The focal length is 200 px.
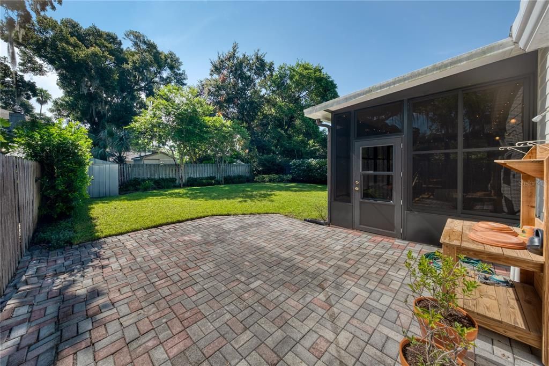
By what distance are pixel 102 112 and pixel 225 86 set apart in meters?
11.5

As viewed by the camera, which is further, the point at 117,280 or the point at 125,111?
the point at 125,111

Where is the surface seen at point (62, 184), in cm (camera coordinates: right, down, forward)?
(-526, 3, 499)

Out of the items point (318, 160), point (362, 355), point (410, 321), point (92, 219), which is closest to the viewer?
point (362, 355)

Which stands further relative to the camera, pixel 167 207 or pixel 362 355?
pixel 167 207

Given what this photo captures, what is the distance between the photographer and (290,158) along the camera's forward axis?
1991cm

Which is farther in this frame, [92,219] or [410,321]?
[92,219]

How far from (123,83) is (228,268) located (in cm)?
2375

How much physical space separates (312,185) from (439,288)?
1257cm

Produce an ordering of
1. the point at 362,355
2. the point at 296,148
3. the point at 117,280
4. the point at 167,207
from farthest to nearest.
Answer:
the point at 296,148
the point at 167,207
the point at 117,280
the point at 362,355

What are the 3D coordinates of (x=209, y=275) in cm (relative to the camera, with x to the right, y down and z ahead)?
(-92, 131, 287)

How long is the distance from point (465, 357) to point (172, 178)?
48.3 feet

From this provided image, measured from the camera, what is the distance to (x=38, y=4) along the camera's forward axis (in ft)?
43.3

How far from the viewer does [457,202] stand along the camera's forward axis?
11.5 feet

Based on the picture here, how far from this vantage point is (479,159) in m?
3.27

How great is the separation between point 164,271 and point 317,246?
262cm

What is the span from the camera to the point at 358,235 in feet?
14.6

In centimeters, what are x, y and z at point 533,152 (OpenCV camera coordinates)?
(273, -32, 212)

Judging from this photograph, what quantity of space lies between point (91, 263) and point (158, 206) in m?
4.31

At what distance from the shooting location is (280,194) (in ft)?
33.9

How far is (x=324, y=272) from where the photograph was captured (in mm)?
2914

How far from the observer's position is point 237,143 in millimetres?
17375

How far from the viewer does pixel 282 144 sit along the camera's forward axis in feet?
63.8
